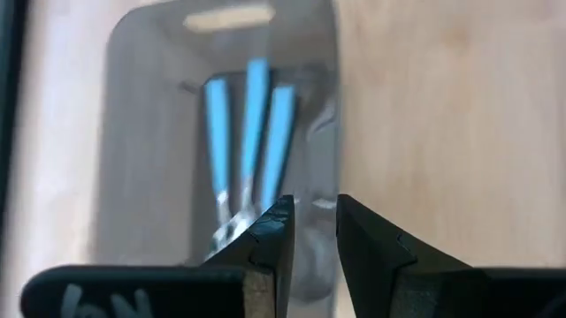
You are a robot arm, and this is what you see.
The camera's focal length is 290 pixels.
Q: Tell me: pixel (453, 220) or pixel (208, 59), which is nearer the camera?
A: pixel (453, 220)
Q: How far does pixel (548, 196) sit from pixel (303, 300) in cm? Just the number.
A: 15.9
Q: What's the camera's distance to pixel (16, 56) in cm? Just the number.
A: 31.2
Q: What's the depth of pixel (453, 52) in this frame in cm? Just the number.
A: 18.0
Q: Please tell me the depth of pixel (548, 196) as seen from the camera. [cm] Just the number.
A: 15.9
Q: So how far away from us is pixel (303, 300) in this picture in cm? Just the number.
A: 19.6
Q: Can you measure pixel (16, 56) to pixel (453, 220) in cm? Just the number.
A: 44.8
